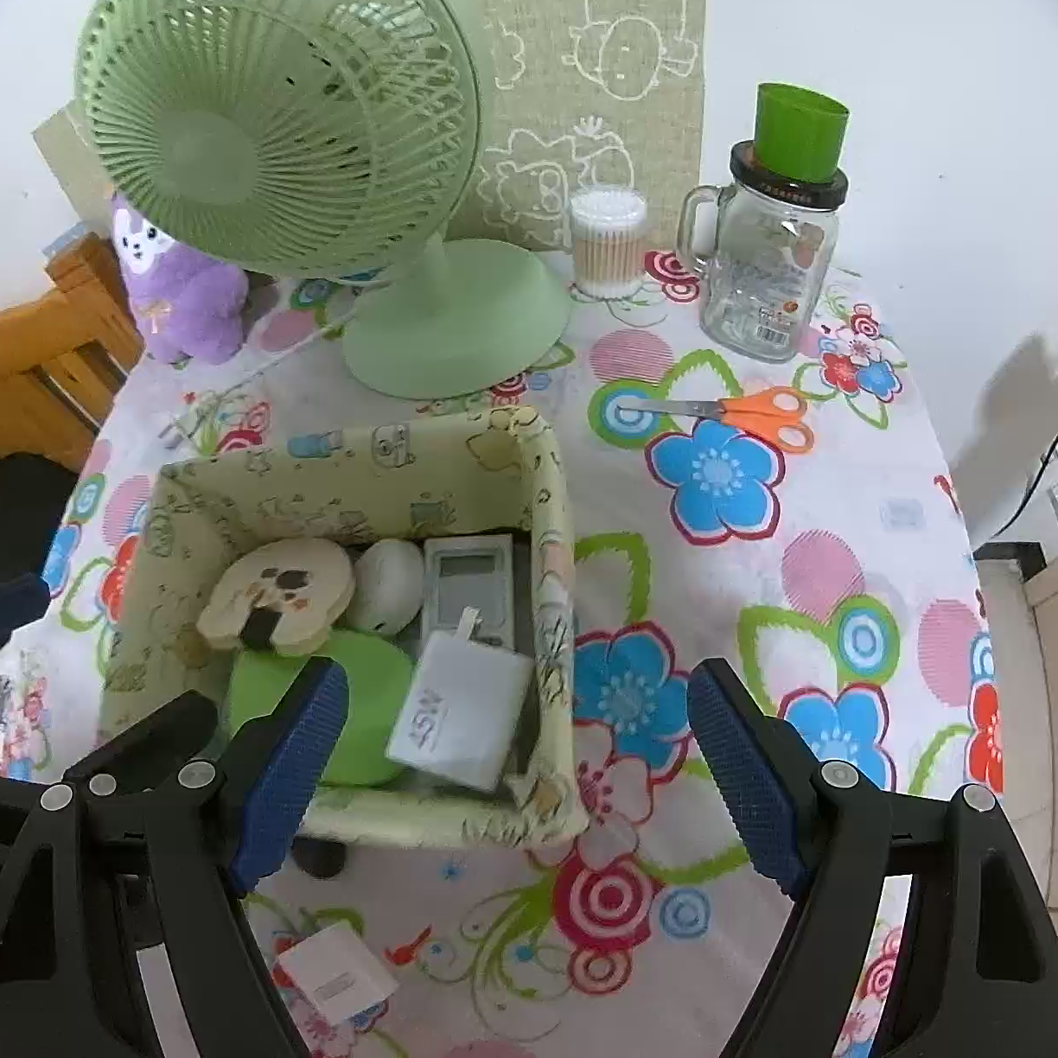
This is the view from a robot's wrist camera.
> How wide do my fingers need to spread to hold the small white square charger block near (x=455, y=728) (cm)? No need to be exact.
Around 4 centimetres, I'd say.
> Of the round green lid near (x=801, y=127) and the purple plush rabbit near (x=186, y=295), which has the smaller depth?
Should be the round green lid.
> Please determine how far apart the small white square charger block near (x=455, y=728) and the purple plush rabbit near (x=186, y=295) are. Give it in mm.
394 millimetres
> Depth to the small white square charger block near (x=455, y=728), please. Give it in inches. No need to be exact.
Estimated at 8 inches.
